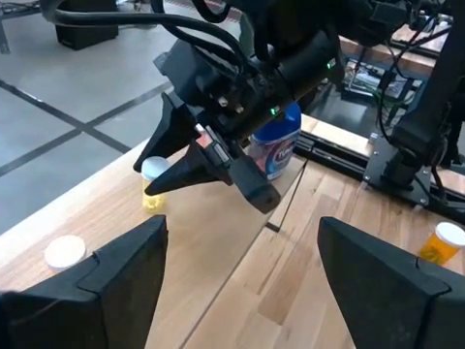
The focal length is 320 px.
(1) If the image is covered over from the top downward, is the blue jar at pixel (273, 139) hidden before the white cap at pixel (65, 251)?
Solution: Yes.
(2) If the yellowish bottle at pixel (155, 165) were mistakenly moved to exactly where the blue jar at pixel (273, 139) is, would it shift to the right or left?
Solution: Right.
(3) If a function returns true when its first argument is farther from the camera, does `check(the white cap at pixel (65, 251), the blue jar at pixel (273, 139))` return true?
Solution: No.
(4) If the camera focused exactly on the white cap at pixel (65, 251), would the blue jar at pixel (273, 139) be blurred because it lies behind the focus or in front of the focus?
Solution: Behind the focus.
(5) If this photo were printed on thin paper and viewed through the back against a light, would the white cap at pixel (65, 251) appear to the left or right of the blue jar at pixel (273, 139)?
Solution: Right.
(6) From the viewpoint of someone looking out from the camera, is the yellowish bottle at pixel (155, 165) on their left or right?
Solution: Left.
